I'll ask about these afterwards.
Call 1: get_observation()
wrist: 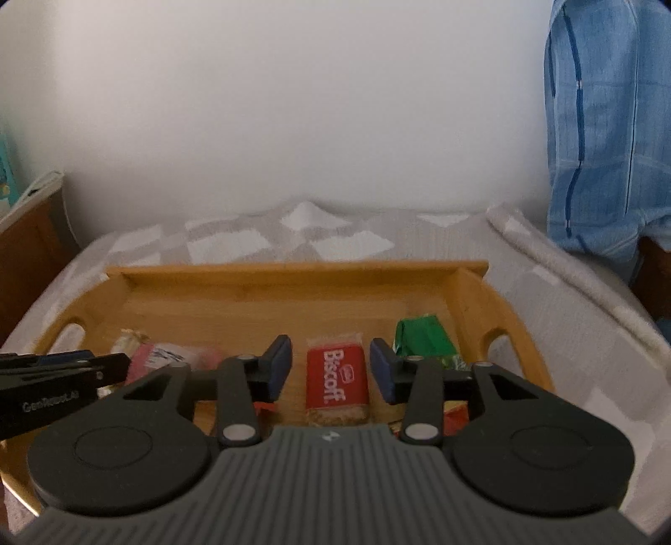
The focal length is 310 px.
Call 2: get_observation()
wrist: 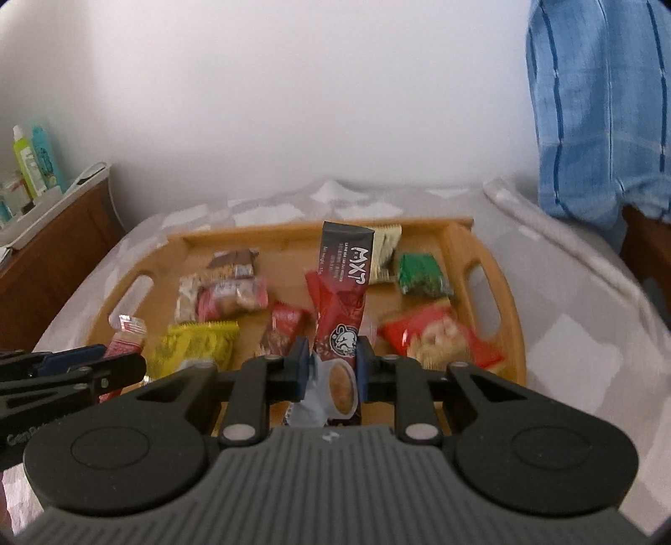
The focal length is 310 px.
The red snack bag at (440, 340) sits 16.9 cm from the camera.
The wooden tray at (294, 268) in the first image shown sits 25.9 cm from the camera.
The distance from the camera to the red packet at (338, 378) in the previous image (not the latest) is 17.2 cm.
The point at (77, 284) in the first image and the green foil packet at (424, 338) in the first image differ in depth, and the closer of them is the green foil packet at (424, 338) in the first image.
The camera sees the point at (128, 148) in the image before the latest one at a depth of 40.5 cm.
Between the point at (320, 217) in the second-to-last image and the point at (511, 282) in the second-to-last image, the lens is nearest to the point at (511, 282) in the second-to-last image.
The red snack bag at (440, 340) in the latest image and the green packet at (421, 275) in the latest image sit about 8.9 cm from each other.
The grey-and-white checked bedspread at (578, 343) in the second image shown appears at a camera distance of 20.0 cm.
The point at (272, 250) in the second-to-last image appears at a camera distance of 34.8 cm.
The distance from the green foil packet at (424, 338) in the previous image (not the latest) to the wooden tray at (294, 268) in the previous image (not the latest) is 12.3 cm.
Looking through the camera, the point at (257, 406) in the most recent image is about 6.7 cm away.
